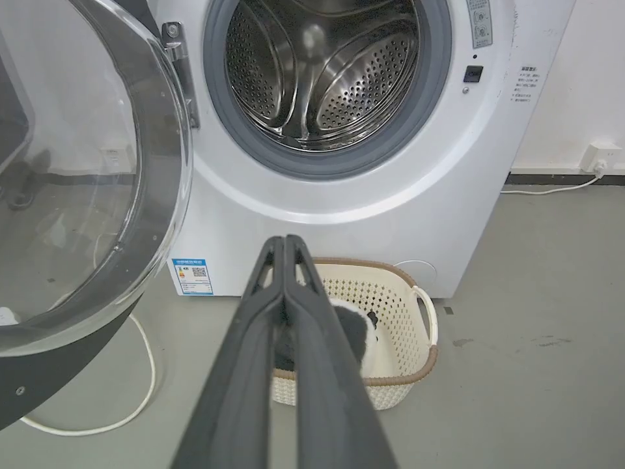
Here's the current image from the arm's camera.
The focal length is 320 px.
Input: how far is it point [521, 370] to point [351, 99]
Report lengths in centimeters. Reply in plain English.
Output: distance from point [521, 370] to point [351, 99] is roughly 68 cm
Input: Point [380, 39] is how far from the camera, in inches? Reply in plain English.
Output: Measured from the camera, point [380, 39] is 28 in away.
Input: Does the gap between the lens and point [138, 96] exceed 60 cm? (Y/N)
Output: N
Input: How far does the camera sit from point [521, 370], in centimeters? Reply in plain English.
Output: In this image, the depth of point [521, 370] is roughly 62 cm.
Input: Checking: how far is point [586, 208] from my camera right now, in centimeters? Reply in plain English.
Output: Relative to the camera, point [586, 208] sits at a depth of 107 cm.
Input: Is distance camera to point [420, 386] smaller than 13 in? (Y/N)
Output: N
